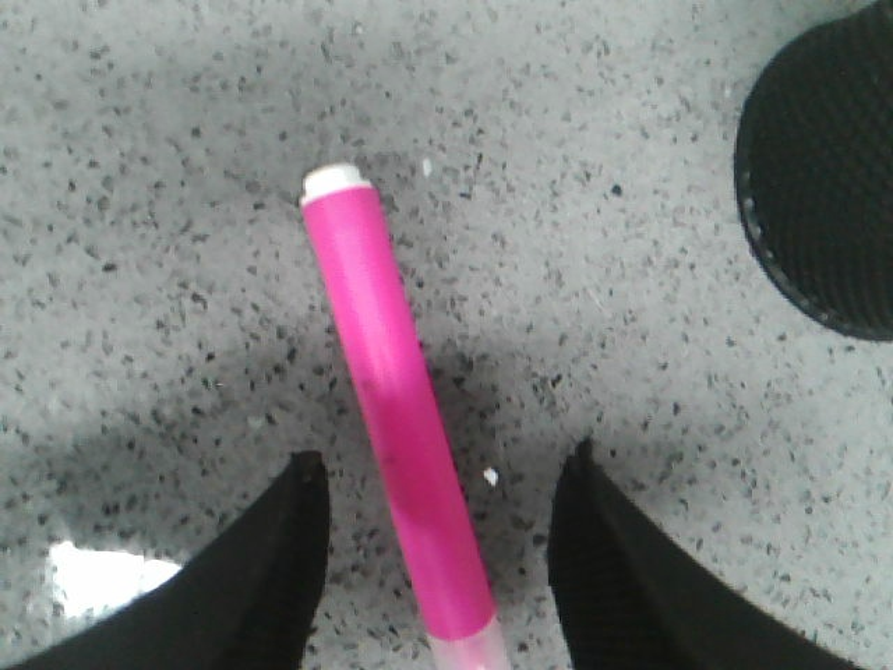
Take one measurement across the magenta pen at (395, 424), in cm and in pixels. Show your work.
True size ~ 1.5 cm
Endpoints: (368, 432), (438, 412)
Size in pixels = sqrt((438 - 368)**2 + (432 - 412)**2) = 73 px
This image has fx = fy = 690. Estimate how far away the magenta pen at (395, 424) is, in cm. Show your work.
Depth = focal length * true size / size in pixels = 690 * 1.5 / 73 = 14.2 cm
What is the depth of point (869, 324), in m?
0.17
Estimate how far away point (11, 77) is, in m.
0.14
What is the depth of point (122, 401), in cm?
14.0
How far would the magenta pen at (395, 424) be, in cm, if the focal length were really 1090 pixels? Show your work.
Depth = focal length * true size / size in pixels = 1090 * 1.5 / 73 = 22.4 cm
